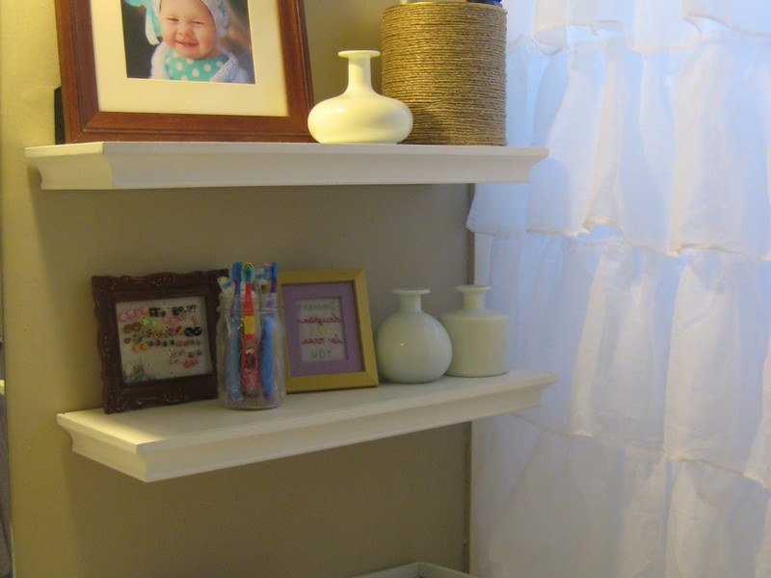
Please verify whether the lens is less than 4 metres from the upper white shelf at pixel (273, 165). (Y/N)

Y

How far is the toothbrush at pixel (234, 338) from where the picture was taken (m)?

Around 1.92 metres

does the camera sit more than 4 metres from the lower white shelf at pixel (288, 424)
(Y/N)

N

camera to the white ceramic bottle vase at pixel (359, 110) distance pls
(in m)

Around 1.94 metres

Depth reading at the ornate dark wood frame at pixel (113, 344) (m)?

Around 1.93 metres

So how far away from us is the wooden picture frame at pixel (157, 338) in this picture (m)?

Around 1.95 metres

